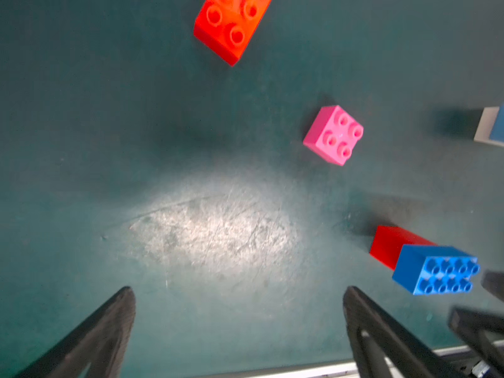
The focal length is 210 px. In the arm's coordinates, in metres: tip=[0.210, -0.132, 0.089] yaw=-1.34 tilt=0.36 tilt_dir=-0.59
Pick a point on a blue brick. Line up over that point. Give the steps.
Blue brick: at (435, 269)
Spot straight below the gripper: (212, 229)
Error right in the image ≈ 0.163 m
Error up in the image ≈ -0.026 m
Image right, in the arm's axes = (cos(yaw), sin(yaw)) = (cos(-1.34), sin(-1.34)) = (0.229, -0.973)
Image up, in the arm's axes = (-sin(yaw), cos(yaw)) = (0.973, 0.229)
Move = error right × image right + error up × image up = 0.163 × (0.229, -0.973) + (-0.026) × (0.973, 0.229) = (0.012, -0.165) m
Goal = tip + move = (0.210, -0.132) + (0.012, -0.165) = (0.222, -0.297) m
Length of the move = √(0.012² + (-0.165)²) = 0.165 m
Lined up to begin with (within 0.02 m)? 0.165 ≥ 0.02, so no
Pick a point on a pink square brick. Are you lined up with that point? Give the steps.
Pink square brick: at (332, 137)
Spot straight below the gripper: (212, 229)
Error right in the image ≈ 0.088 m
Error up in the image ≈ 0.068 m
Image right, in the arm's axes = (cos(yaw), sin(yaw)) = (cos(-1.34), sin(-1.34)) = (0.229, -0.973)
Image up, in the arm's axes = (-sin(yaw), cos(yaw)) = (0.973, 0.229)
Move = error right × image right + error up × image up = 0.088 × (0.229, -0.973) + 0.068 × (0.973, 0.229) = (0.086, -0.070) m
Goal = tip + move = (0.210, -0.132) + (0.086, -0.070) = (0.296, -0.202) m
Length of the move = √(0.086² + (-0.070)²) = 0.111 m
Lined up (within 0.02 m)? 0.111 ≥ 0.02, so no
